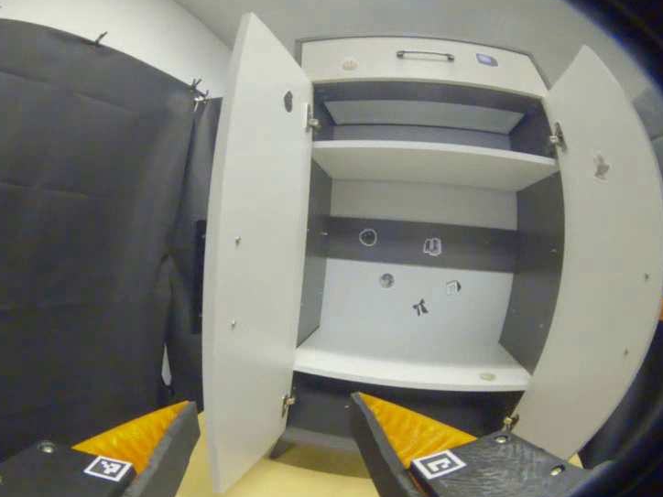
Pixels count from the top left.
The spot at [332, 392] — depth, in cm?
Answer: 73.5 cm.
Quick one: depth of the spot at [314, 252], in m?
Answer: 0.660 m.
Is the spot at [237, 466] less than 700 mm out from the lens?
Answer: Yes.
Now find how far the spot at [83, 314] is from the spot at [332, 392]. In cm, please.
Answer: 82.8 cm.
